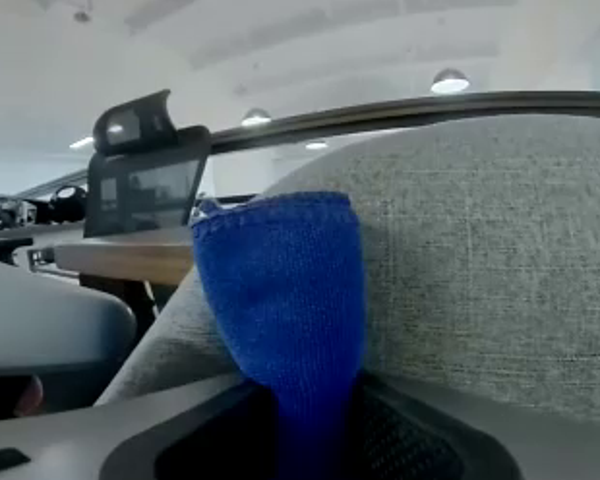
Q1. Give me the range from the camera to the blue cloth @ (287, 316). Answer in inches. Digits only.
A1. 3.5

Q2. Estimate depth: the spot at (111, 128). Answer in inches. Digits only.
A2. 32.2

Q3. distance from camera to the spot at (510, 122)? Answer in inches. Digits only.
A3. 3.8

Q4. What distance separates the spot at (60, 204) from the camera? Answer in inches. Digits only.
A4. 38.0

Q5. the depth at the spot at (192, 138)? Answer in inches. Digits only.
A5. 30.5

